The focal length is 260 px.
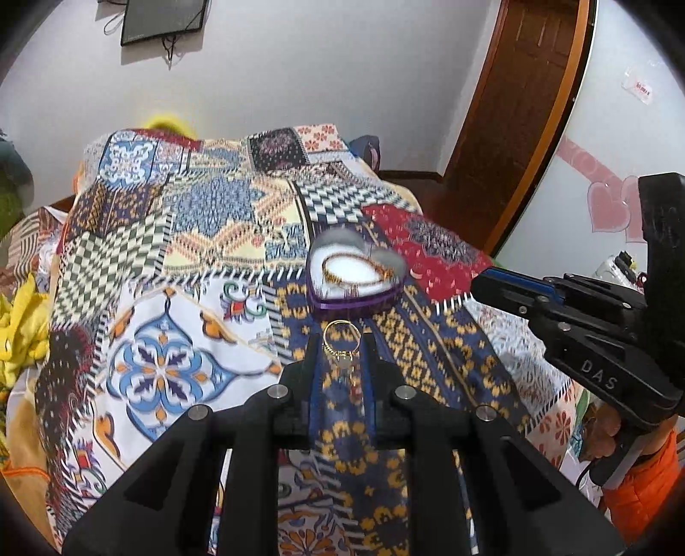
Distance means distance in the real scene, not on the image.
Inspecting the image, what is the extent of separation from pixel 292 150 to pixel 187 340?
24.05 inches

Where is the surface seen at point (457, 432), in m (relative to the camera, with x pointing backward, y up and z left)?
(-0.063, -0.047, -0.034)

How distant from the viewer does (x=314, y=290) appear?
22.5 cm

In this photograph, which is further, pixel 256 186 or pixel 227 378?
pixel 256 186

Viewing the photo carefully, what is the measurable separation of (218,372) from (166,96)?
136.6 cm

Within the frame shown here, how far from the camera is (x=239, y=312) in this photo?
0.225 metres

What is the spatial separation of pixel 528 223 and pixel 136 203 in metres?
1.380

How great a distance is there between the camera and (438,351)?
0.223 m

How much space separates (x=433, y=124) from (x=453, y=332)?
2.019 m

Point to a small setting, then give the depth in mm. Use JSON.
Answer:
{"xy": [340, 342], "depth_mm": 225}

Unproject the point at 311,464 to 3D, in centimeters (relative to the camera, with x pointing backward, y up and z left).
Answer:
(-13.2, -11.7, 2.0)

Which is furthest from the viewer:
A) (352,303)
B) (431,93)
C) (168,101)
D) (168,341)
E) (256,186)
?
(431,93)

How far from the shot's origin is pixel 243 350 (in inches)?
7.81

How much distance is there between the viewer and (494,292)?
136 mm

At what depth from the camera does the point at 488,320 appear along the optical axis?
0.824 feet

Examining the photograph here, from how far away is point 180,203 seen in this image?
290 millimetres

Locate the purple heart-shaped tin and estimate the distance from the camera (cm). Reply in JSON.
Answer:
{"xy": [387, 301], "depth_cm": 24.8}

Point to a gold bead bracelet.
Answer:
[342, 269]

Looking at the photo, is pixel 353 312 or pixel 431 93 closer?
pixel 353 312

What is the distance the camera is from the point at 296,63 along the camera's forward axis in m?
1.020

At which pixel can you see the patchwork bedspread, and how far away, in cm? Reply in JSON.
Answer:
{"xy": [171, 334], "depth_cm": 17.4}
